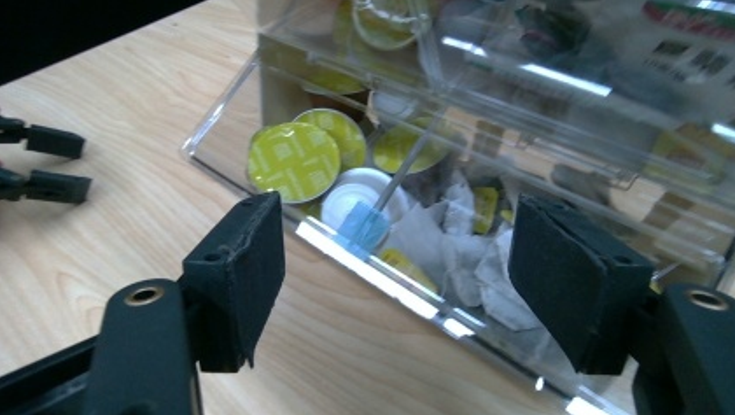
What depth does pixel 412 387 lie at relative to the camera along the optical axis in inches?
8.58

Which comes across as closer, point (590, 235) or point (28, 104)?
point (590, 235)

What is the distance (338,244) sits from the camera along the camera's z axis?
178 mm

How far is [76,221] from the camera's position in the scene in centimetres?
30.8

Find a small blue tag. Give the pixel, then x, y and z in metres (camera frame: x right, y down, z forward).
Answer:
(364, 226), at (-0.001, 0.009, 0.178)

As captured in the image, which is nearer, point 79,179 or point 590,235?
point 590,235

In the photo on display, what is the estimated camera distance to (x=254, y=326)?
79 millimetres

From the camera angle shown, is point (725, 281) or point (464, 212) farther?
point (464, 212)

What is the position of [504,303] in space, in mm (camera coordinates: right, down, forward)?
(64, 45, 177)

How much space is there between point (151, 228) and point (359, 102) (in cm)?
19.6

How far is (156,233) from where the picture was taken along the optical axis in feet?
0.976

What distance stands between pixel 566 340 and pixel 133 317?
0.083 m

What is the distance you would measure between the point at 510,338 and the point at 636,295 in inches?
4.55

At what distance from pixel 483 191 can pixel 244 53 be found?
39.7 centimetres

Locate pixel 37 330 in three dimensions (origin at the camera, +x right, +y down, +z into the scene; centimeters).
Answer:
(-21.7, 8.0, 24.8)

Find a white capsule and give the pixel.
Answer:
[364,193]

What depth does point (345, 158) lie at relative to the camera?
23.5 centimetres

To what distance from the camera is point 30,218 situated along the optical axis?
0.312m

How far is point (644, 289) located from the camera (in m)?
0.070
